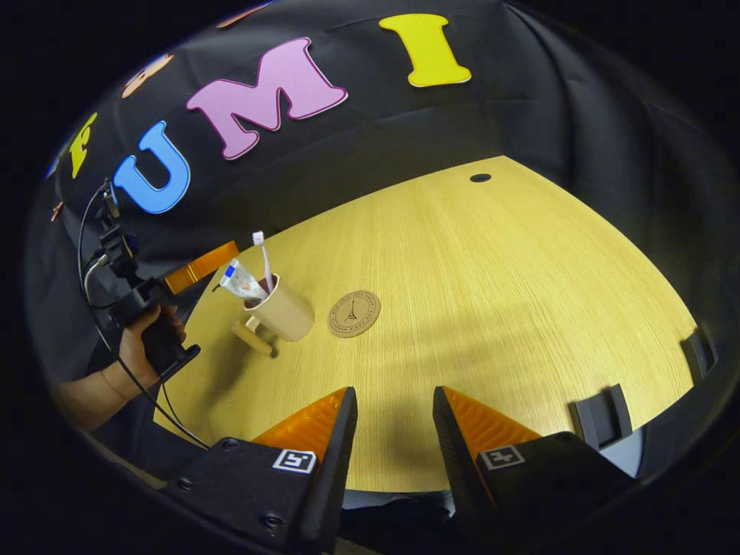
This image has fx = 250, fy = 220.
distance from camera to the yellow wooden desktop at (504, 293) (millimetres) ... 277
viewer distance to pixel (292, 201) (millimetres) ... 695
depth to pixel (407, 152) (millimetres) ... 582
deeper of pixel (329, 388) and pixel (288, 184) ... pixel (288, 184)
